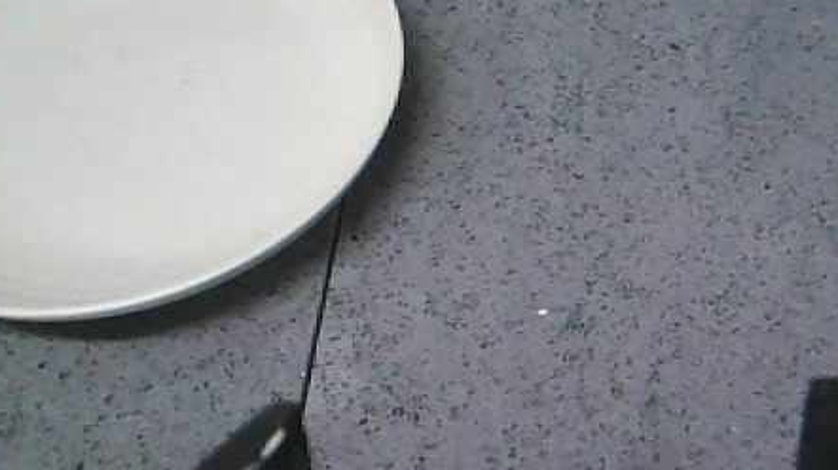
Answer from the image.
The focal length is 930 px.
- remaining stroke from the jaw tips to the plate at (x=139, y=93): 24.5 centimeters.
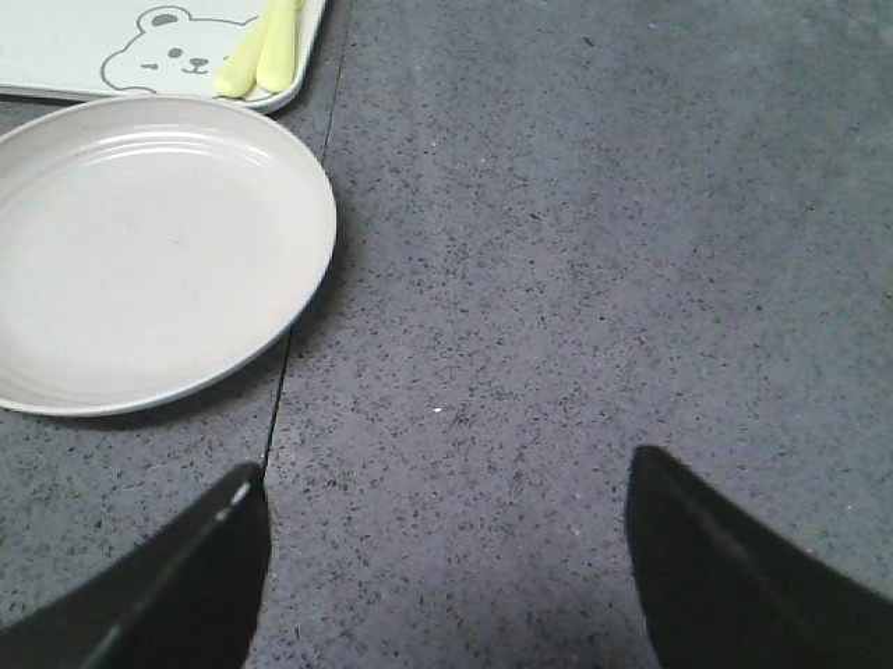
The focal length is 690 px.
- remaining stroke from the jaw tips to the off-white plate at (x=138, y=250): 24.5 centimeters.
